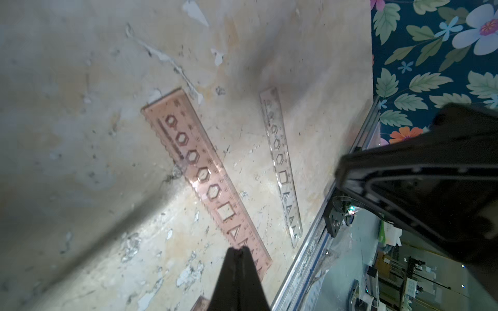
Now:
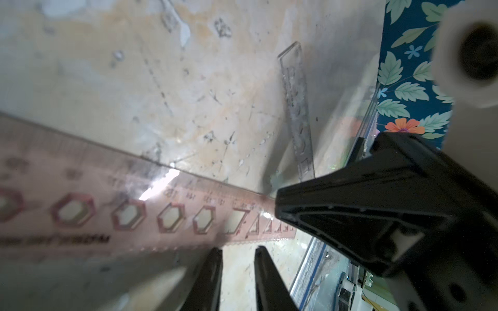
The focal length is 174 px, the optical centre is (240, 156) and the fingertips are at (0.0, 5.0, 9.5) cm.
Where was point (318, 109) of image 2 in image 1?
[300, 125]
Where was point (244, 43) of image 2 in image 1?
[234, 94]
